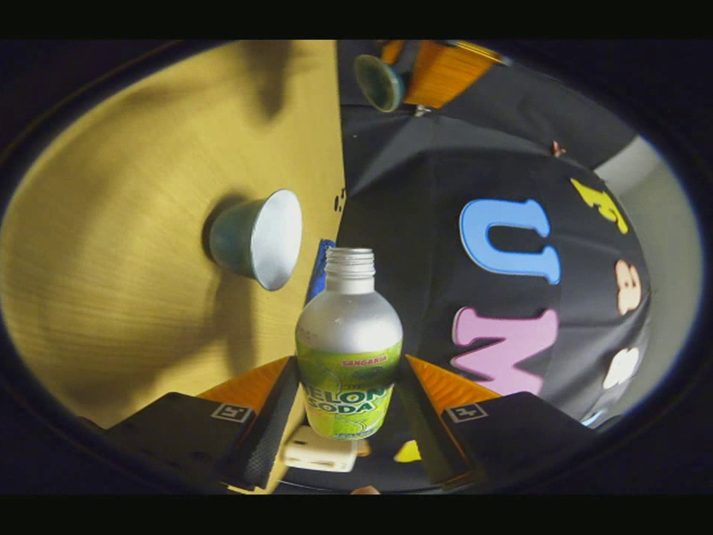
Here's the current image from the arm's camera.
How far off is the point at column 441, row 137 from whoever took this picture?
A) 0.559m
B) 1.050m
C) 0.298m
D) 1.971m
A)
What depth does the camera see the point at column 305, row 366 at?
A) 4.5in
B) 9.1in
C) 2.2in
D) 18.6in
A)
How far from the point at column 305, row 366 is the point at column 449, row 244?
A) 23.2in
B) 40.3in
A)
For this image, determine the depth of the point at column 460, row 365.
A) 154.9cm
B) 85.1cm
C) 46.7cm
C)
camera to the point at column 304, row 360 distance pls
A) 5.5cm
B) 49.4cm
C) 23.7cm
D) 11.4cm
D)
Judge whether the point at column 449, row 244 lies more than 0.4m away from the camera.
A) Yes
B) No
A)
